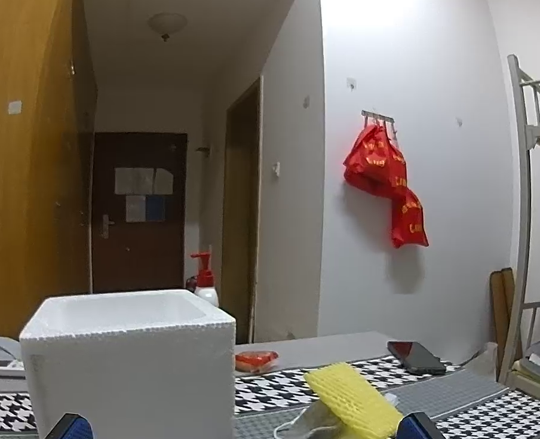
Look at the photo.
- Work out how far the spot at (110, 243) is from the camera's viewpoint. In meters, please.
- That's 3.736 meters.
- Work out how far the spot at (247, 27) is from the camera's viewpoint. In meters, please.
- That's 2.633 meters.
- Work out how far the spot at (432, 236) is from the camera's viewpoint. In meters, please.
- That's 1.915 meters.
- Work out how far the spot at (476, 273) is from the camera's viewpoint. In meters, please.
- That's 2.080 meters.
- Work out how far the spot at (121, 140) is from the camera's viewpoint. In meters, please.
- That's 3.808 meters.
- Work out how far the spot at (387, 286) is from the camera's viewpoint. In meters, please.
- That's 1.785 meters.
